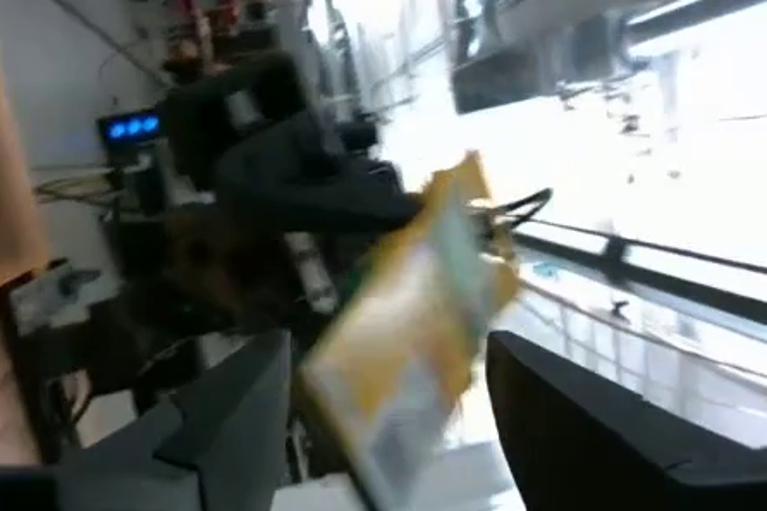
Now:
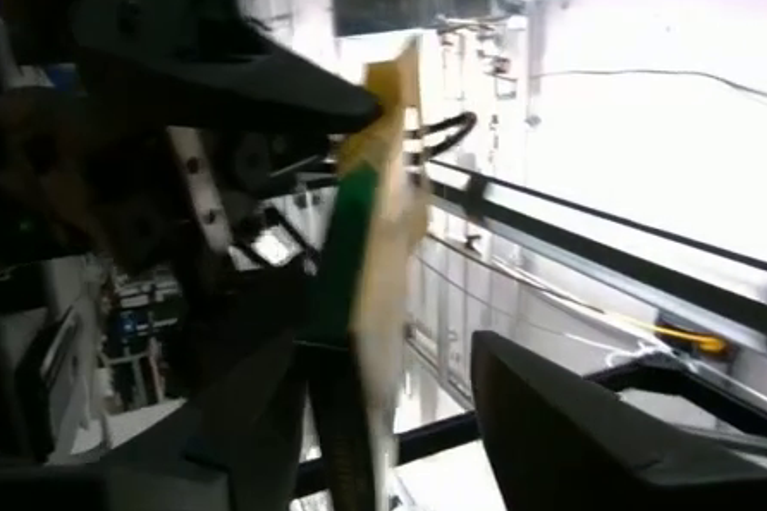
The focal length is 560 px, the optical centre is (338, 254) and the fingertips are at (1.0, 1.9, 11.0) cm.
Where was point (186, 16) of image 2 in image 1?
[291, 152]
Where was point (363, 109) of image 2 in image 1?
[403, 214]
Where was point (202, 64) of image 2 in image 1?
[300, 186]
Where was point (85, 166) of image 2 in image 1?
[229, 260]
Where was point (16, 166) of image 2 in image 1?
[181, 263]
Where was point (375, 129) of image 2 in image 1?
[411, 228]
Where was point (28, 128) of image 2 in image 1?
[189, 235]
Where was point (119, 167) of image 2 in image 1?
[250, 258]
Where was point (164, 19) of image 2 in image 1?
[275, 156]
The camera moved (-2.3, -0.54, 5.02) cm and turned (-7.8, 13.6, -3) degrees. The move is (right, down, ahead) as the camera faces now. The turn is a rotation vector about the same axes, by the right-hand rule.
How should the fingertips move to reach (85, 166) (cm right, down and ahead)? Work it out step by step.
Match in image 1: (229, 260)
Lens distortion: small
With the camera's turn undone = (229, 260) rotated by (7.8, -13.6, 3) degrees = (82, 170)
Parallax in y = 170 - 166 = 4 px, too small to triangulate
Depth by eye ~ 19.8 cm
Right of the camera = (x - centre x) * depth / focal length = (85 - 338) * 19.8 / 560 = -8.9 cm
Down from the camera = (y - centre y) * depth / focal length = (166 - 254) * 19.8 / 560 = -3.1 cm
Offset = (right, down, depth) - fingertips = (-8.9, -3.1, 19.8) - (1.0, 1.9, 11.0) = (-9.9, -5.0, 8.8) cm
Between the fingers? no
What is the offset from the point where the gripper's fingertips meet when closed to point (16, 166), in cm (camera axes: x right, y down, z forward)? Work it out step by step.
Match in image 1: (181, 263)
Lens distortion: small
With the camera's turn undone = (181, 263) rotated by (7.8, -13.6, 3) degrees = (24, 170)
Parallax in x = 24 - 16 = 8 px, too small to triangulate
Depth by eye ~ 24.7 cm
Right of the camera ~ -14.4 cm
Down from the camera ~ -4.0 cm
Offset = (right, down, depth) - fingertips = (-14.4, -4.0, 24.7) - (1.0, 1.9, 11.0) = (-15.4, -5.9, 13.7) cm
Between the fingers? no
